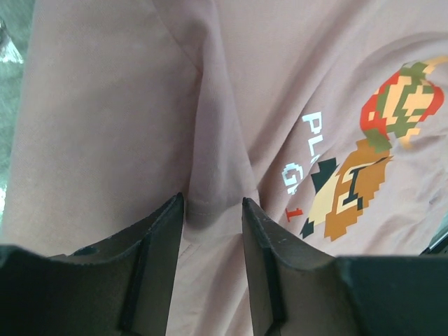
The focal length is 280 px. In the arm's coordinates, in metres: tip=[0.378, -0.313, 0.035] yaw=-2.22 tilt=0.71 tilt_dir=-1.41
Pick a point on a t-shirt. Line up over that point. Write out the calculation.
T-shirt: at (305, 108)
Going straight down, the gripper lands at: (211, 201)
Offset right in the picture: about 0.068 m
Offset up in the picture: about 0.044 m
Picture right, in the arm's axes = (cos(yaw), sin(yaw)) = (cos(-2.22), sin(-2.22)) = (-0.605, -0.797)
Picture up, in the arm's axes = (-sin(yaw), cos(yaw)) = (0.797, -0.605)
Move = offset right * picture right + offset up * picture up = 0.068 * (-0.605, -0.797) + 0.044 * (0.797, -0.605) = (-0.006, -0.081) m
New position = tip + move = (0.378, -0.313) + (-0.006, -0.081) = (0.372, -0.394) m
Length of the move = sqrt((-0.006)^2 + (-0.081)^2) = 0.081 m
Already lined up (within 0.02 m)? 0.081 >= 0.02, so no
